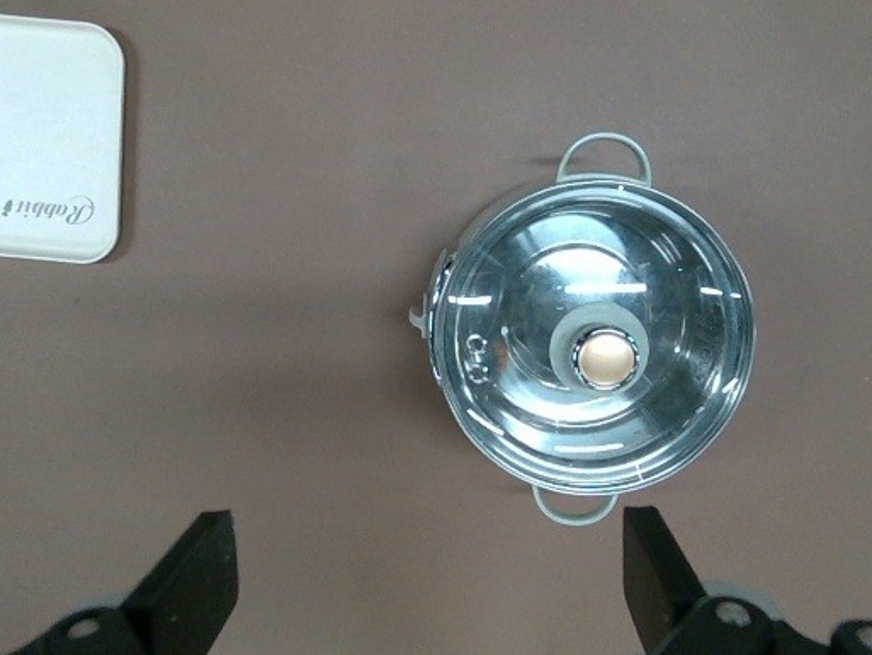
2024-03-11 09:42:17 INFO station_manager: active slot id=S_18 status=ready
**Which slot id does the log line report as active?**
The active slot id is S_18.

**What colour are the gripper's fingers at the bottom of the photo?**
The gripper's fingers are black.

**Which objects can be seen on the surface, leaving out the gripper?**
A lidded pot and a white rounded-corner item

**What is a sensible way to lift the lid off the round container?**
Grip the knob on top of the lid and lift it straight up gently, since the lid looks like glass.

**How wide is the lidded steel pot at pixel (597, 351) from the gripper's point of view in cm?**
24.2 centimetres

